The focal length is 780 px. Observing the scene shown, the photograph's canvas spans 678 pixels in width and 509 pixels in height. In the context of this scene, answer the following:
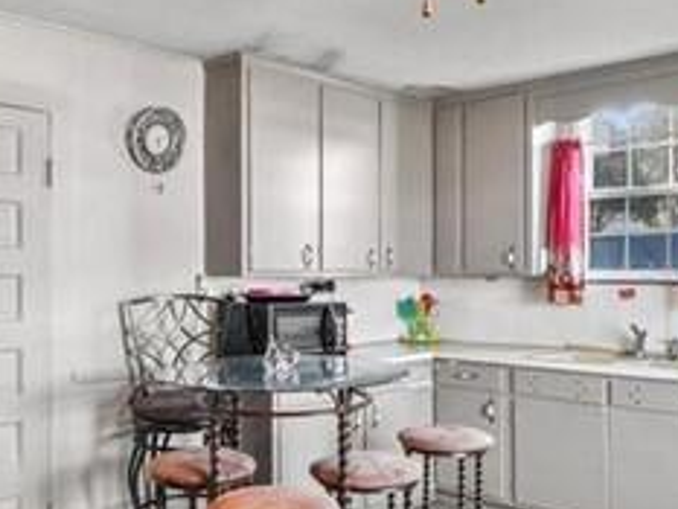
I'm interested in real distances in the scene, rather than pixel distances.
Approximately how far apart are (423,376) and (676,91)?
202 cm

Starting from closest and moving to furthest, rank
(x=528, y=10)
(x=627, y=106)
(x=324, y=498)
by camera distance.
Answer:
(x=324, y=498) → (x=528, y=10) → (x=627, y=106)

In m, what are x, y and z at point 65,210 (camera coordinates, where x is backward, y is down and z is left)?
(-3.54, -0.20, 1.27)

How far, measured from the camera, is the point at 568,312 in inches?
184

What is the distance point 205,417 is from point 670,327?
2.60m

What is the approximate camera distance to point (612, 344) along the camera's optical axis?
4.50m

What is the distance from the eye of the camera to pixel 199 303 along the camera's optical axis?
156 inches

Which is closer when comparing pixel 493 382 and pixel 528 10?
pixel 528 10

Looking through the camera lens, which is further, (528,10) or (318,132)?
(318,132)

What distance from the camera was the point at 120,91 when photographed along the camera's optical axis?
3777 mm

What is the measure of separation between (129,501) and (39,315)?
1.02 metres

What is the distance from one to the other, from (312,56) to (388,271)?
1.41 metres

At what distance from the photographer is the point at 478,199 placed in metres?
4.83

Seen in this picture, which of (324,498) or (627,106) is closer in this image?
(324,498)

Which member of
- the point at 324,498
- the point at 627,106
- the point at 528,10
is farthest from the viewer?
the point at 627,106

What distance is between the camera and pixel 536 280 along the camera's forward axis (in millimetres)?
4845

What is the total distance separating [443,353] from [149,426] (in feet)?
6.52

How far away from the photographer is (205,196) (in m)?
4.13

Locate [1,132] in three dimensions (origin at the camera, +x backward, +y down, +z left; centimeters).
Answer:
(-334, -53, 148)

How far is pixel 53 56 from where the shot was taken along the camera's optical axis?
352cm

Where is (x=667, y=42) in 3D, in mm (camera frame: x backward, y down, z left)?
(-3845, -1009, -1560)

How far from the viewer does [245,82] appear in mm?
3991

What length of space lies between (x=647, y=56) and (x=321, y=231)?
6.29 feet
